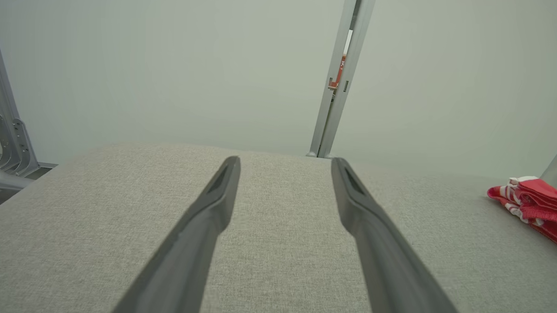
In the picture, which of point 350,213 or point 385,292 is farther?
point 350,213

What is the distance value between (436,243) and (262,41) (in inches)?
24.33

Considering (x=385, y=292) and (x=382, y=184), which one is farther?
(x=382, y=184)

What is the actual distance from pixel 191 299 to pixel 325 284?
20.4 centimetres

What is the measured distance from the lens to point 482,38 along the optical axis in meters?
0.65

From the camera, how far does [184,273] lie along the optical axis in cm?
5.9

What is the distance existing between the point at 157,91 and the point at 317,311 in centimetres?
72.3

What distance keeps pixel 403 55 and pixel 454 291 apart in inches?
25.72

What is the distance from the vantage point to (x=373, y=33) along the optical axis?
2.105 feet

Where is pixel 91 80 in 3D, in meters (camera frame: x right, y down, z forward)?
(-0.570, -0.231, 0.667)

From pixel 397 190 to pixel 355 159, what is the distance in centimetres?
43.0

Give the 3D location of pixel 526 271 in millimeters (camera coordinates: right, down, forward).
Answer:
(327, 153, 281)

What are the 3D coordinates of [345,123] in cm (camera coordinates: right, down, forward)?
(22.8, -11.4, 76.9)

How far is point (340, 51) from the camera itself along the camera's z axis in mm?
664

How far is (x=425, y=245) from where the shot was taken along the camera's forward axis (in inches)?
11.56

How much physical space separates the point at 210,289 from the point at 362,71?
69.6cm

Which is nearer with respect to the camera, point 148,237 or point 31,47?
point 148,237

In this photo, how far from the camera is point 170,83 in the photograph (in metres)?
0.68

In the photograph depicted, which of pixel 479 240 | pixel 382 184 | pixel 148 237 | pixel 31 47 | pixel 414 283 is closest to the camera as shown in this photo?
pixel 414 283

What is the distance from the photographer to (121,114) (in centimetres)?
72.1

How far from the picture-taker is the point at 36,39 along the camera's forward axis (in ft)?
1.98

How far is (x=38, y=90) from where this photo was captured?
2.201ft

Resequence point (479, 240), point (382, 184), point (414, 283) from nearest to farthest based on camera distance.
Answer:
1. point (414, 283)
2. point (479, 240)
3. point (382, 184)
